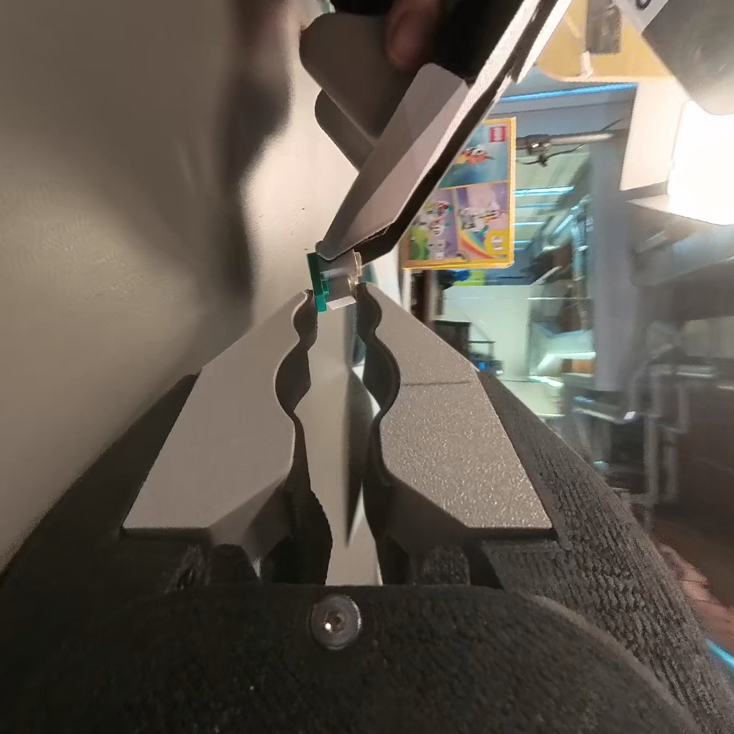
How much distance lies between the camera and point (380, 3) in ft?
0.413

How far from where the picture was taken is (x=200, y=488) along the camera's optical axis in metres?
0.071

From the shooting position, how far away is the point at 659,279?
417.0cm

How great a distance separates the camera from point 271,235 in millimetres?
154

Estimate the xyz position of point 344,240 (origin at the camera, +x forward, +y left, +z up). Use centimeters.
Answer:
(13.5, 0.8, 4.2)

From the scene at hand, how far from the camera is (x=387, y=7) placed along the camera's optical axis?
0.127 metres

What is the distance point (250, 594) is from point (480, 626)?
0.092 feet

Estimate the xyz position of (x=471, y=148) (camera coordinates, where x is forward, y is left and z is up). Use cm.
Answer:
(54.8, -13.7, 29.3)

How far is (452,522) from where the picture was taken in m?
0.068

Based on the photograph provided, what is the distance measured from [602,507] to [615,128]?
2.896ft

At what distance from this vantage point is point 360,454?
328mm

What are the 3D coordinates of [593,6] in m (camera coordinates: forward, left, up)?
(0.448, -0.247, 0.399)

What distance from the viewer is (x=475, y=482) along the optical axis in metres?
0.074

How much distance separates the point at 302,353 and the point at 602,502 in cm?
6.9

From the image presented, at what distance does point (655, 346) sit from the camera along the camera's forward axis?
445.6 centimetres

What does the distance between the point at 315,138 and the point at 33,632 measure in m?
0.207
